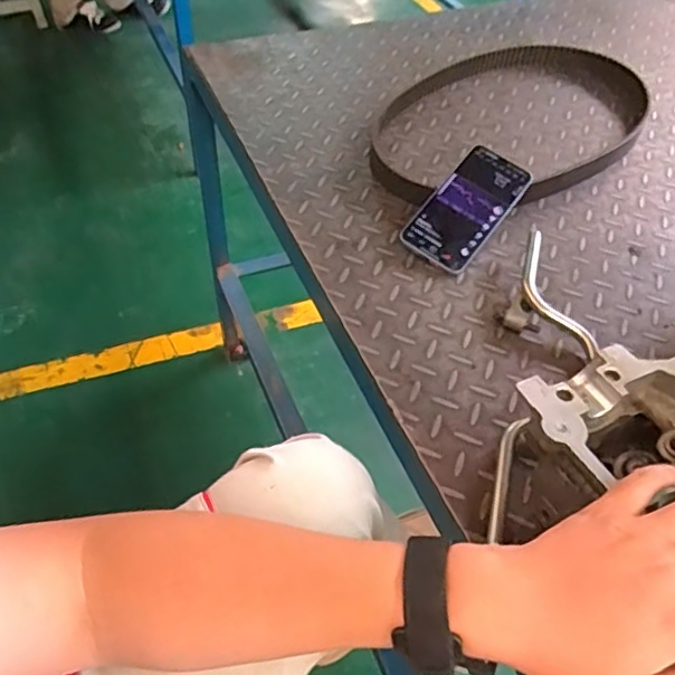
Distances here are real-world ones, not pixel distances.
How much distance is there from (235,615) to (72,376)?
1125 millimetres

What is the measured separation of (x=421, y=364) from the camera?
579mm

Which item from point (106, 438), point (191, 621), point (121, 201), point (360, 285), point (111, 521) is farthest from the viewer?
point (121, 201)

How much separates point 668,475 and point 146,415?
3.691ft

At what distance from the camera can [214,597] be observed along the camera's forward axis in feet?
1.070

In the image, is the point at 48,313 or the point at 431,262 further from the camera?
the point at 48,313

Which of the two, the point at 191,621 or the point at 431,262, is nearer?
the point at 191,621

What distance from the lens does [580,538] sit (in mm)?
330

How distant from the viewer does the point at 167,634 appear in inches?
12.86

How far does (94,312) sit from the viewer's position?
1.438 meters

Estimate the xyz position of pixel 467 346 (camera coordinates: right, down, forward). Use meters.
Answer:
(0.121, 0.009, 0.598)

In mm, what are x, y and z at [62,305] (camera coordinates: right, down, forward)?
(-639, -74, 1459)

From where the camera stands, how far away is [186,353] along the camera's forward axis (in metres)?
1.402

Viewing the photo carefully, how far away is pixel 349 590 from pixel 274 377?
0.870 meters

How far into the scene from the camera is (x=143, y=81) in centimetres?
206.9

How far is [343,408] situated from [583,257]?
701mm

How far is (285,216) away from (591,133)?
41.7 cm

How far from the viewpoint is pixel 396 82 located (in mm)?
881

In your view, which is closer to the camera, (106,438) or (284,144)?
(284,144)

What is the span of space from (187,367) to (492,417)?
949mm

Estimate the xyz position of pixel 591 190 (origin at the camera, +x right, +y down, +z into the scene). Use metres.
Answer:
(0.292, -0.169, 0.748)

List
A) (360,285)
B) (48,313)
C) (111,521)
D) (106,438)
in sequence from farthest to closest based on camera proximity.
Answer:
1. (48,313)
2. (106,438)
3. (360,285)
4. (111,521)

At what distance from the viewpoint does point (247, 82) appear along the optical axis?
2.797ft
